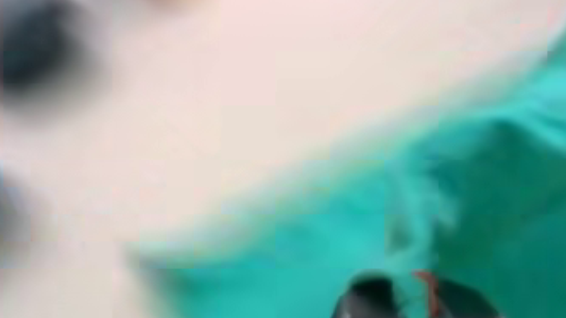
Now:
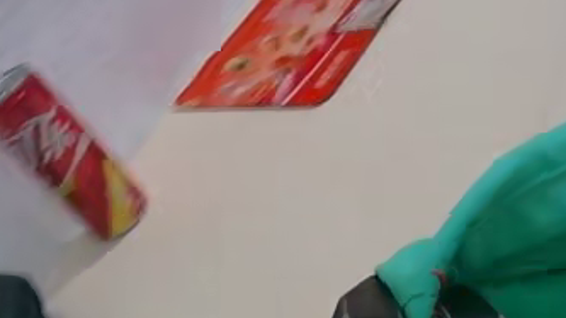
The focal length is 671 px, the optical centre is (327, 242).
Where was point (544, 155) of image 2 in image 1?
moved
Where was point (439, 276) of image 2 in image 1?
on the gripper
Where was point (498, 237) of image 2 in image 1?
moved
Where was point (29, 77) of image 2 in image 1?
out of view
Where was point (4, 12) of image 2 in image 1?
out of view
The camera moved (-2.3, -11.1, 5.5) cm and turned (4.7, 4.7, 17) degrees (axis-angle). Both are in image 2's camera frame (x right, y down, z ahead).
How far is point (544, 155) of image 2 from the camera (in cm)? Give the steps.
Same point in image 1: it moved, so can't triangulate
Depth: about 8.6 cm
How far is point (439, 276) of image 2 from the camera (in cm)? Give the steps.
Same point in image 1: it moves with the camera, so can't triangulate
Depth: about 8.7 cm
